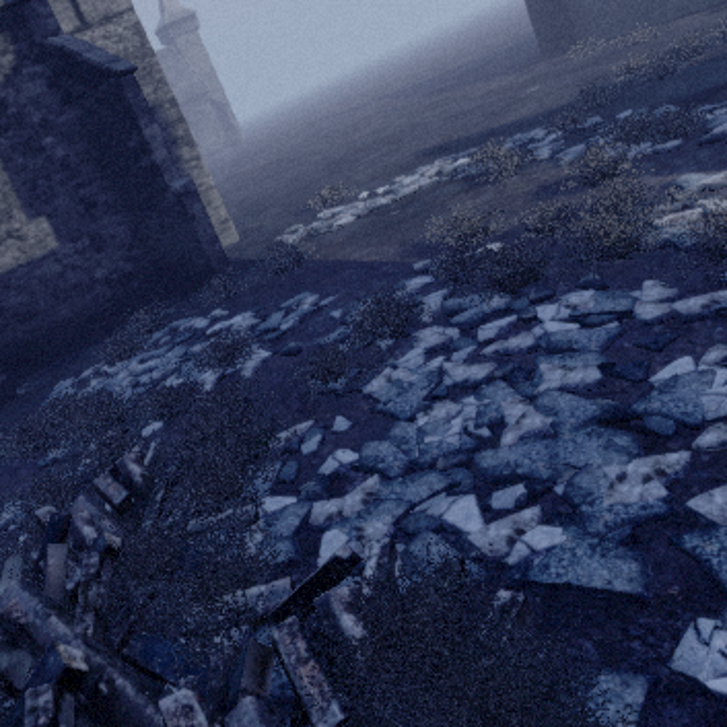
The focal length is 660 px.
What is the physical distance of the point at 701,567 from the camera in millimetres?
3903

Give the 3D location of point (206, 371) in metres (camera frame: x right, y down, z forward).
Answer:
(-2.25, 0.10, 9.13)

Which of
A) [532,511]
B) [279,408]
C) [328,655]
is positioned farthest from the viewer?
[279,408]

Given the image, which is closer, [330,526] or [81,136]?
[330,526]

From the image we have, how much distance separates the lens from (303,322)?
31.8 feet

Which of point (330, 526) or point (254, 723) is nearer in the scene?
point (254, 723)

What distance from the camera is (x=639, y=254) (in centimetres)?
762

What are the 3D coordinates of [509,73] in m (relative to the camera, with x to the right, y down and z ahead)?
(5.79, -12.00, 27.42)

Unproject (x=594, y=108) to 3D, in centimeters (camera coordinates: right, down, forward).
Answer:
(486, -561, 1492)

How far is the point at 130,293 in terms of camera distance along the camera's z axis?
14.1m

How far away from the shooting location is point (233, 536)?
529cm

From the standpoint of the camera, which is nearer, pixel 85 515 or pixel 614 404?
pixel 614 404

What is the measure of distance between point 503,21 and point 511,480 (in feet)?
266

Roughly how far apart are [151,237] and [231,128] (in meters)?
62.7

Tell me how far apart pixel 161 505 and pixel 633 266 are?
5.37 m

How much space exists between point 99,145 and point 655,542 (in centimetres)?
1261

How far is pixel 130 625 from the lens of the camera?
4.78 metres

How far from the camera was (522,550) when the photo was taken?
14.2 ft

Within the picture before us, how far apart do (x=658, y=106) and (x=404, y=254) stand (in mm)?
6099

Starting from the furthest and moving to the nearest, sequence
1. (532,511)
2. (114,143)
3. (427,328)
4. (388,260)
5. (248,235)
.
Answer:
(248,235)
(114,143)
(388,260)
(427,328)
(532,511)

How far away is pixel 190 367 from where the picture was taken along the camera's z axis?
901 centimetres

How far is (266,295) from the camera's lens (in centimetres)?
1173

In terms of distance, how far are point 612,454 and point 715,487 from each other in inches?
23.3
